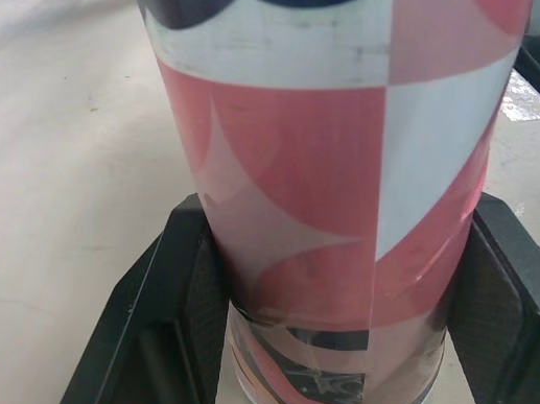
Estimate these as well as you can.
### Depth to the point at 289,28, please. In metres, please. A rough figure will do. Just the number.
0.05

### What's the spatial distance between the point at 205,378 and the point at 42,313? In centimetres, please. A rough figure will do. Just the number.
10

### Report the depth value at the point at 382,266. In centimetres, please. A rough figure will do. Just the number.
6

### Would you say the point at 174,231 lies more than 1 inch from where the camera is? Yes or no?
yes

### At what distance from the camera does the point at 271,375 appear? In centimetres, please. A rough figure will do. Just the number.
8

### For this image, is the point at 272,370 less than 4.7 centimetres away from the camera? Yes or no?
no

